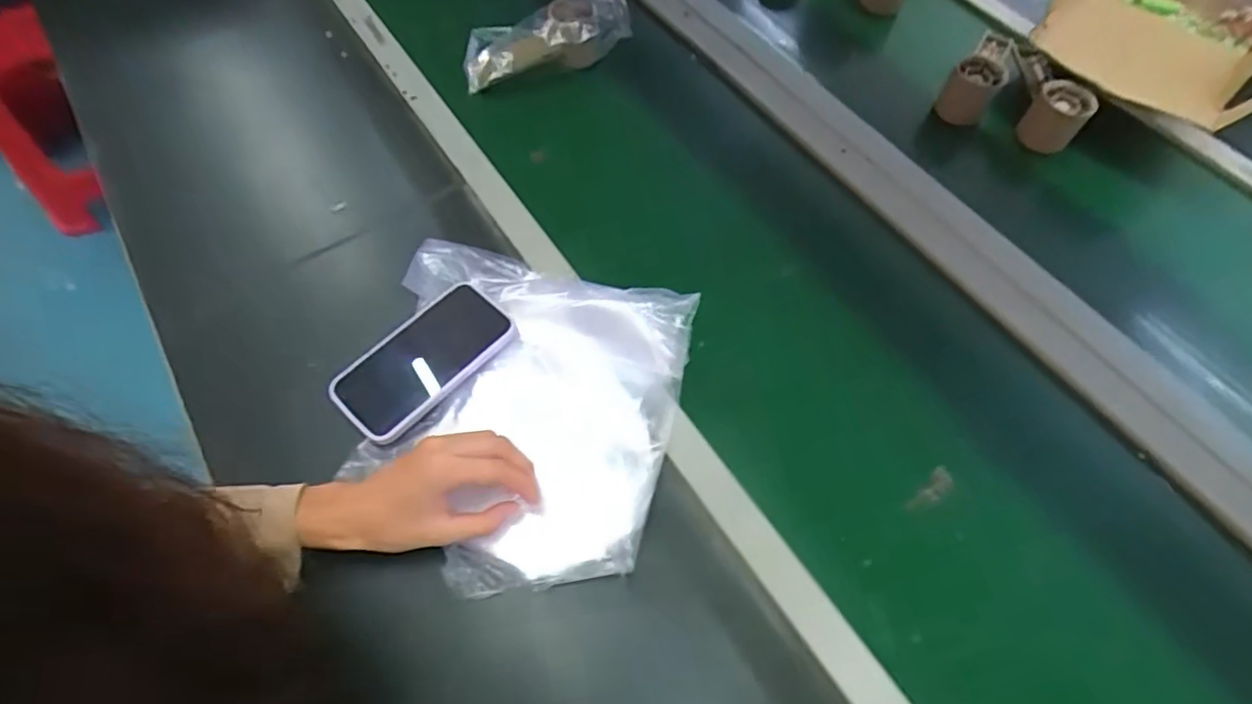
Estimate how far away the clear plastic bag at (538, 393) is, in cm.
50.0
